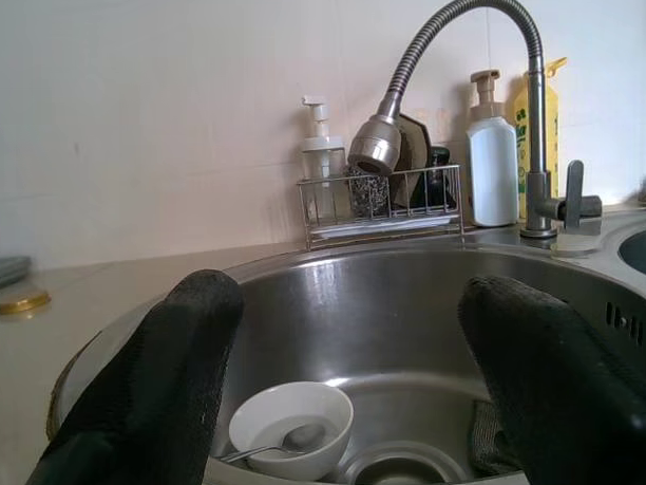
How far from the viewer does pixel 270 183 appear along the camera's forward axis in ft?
1.956

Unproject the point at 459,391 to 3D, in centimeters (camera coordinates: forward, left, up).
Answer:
(48.4, -15.5, -16.9)

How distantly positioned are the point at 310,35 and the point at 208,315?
55.2 centimetres

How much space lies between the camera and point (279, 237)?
0.611 meters

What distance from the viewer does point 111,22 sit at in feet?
1.846

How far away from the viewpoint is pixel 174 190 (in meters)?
0.606

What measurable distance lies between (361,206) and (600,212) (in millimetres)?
300

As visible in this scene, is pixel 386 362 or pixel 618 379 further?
pixel 386 362

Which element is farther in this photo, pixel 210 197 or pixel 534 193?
pixel 210 197

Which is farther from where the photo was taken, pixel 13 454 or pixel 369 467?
pixel 369 467

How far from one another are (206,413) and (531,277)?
41.4 centimetres

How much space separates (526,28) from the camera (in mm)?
429

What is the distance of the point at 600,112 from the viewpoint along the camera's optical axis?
21.82 inches

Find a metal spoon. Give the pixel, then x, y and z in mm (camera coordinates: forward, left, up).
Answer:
(260, 449), at (396, 59, -192)

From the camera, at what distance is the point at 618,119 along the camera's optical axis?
1.823 ft

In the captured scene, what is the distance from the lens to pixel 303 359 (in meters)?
0.489

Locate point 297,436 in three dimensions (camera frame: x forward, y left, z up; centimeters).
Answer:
(42.2, 2.6, -19.2)

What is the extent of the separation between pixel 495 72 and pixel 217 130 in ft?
1.176
